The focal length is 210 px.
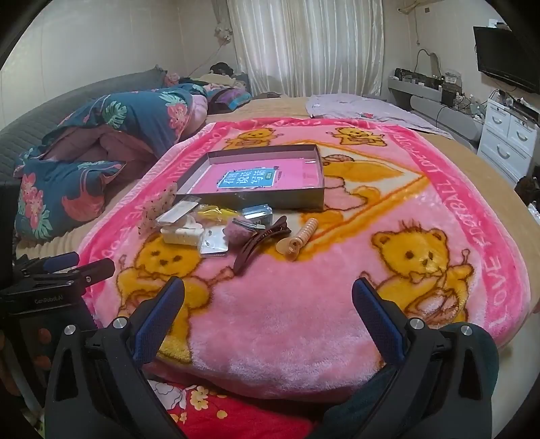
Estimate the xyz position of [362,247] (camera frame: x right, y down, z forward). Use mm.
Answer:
(132, 36, 265)

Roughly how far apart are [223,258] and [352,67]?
303.4 centimetres

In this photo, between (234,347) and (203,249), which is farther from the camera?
(203,249)

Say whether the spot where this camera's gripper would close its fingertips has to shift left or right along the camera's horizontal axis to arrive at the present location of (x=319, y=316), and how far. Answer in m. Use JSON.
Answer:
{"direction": "right", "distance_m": 0.055}

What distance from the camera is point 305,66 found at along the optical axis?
214.9 centimetres

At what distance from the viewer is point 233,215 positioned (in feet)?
1.046

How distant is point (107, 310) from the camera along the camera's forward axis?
236 millimetres

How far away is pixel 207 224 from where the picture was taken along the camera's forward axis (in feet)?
1.049

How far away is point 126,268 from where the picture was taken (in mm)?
278

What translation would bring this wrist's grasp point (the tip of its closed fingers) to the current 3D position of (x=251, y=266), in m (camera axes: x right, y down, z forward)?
(-0.023, 0.020, 0.131)

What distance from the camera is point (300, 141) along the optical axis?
0.620m

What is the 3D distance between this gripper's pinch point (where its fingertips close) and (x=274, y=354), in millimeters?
124

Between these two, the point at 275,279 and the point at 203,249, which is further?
the point at 203,249

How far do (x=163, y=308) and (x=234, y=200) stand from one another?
28.2 cm

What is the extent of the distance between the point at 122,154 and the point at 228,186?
19.25 inches

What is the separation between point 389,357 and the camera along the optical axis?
61 mm

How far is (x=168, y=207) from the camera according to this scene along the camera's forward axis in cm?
34.6

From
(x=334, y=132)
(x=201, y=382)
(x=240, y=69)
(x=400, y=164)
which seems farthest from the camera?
(x=240, y=69)

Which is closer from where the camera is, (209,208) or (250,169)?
(209,208)

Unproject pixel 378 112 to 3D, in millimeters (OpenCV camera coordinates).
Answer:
(624, -618, 929)

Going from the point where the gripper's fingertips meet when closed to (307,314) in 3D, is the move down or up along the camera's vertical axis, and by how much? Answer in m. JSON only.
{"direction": "down", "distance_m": 0.066}

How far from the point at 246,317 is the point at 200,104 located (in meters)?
1.164

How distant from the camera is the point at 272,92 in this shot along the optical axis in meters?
2.390

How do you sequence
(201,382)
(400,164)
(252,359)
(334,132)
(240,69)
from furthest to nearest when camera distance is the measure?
(240,69) → (334,132) → (400,164) → (201,382) → (252,359)

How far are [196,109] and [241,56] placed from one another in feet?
6.866

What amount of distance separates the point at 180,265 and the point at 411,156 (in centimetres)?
64.2

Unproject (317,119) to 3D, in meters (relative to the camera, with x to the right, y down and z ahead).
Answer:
(0.204, -0.425, 0.773)
